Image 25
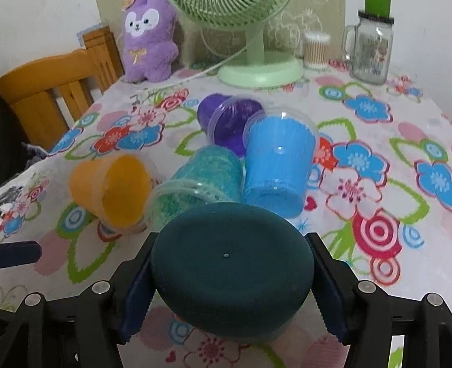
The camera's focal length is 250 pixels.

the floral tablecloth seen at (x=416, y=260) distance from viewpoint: 167 mm
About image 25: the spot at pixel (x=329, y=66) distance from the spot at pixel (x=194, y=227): 524 mm
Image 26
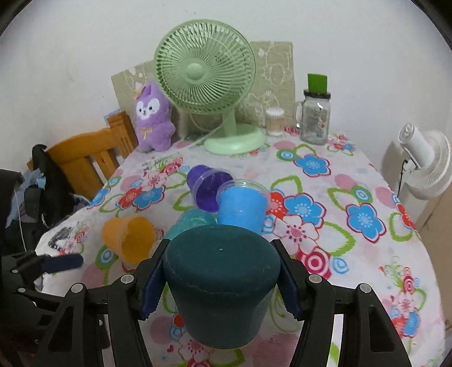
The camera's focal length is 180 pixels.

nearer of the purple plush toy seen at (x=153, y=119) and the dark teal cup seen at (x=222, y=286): the dark teal cup
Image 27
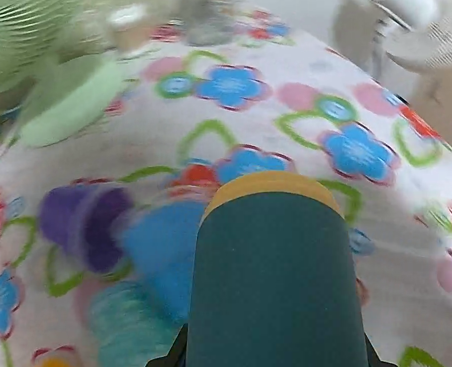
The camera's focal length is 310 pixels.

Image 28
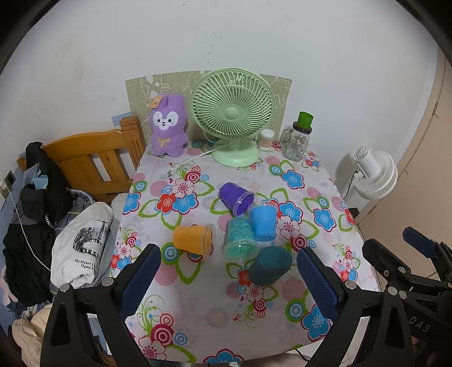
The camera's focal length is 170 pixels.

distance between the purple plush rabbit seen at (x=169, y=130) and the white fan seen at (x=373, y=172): 940 mm
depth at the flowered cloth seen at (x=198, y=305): 309 mm
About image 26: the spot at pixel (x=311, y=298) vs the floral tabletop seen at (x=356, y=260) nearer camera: the spot at pixel (x=311, y=298)
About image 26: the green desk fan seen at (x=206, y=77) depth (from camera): 302 mm
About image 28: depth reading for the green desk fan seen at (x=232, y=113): 391 mm
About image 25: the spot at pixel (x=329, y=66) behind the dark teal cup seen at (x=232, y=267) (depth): 389 mm
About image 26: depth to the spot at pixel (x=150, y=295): 66 mm
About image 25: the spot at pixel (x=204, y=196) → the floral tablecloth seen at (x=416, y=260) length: 194 mm
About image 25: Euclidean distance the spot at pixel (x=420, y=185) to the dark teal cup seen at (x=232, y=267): 261 mm
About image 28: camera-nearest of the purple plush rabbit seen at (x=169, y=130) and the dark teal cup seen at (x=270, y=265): the dark teal cup
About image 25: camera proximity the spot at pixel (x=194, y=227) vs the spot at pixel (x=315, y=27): the spot at pixel (x=194, y=227)
